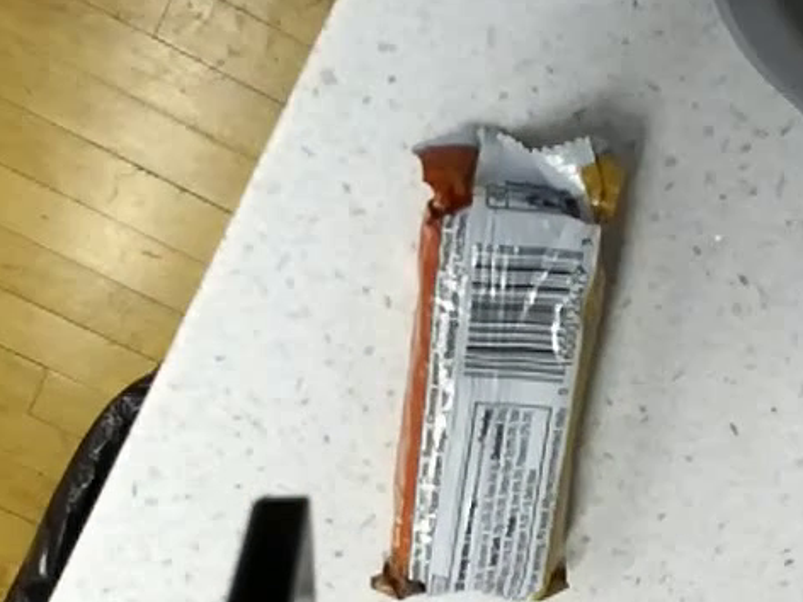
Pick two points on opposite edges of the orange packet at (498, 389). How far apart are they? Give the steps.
Real span ~ 11.1 cm
Edges: (479, 591), (523, 136)
Span in pixels = sqrt((523 - 479)**2 + (591 - 136)**2) = 457 px
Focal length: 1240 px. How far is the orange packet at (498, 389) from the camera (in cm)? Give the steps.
Distance = focal length * real span / span in pixels = 1240 * 11.1 / 457 = 30.1 cm
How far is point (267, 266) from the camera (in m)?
0.302
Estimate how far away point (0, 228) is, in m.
1.203
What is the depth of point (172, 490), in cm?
32.7
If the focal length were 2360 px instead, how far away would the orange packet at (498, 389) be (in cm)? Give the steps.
Distance = focal length * real span / span in pixels = 2360 * 11.1 / 457 = 57.3 cm
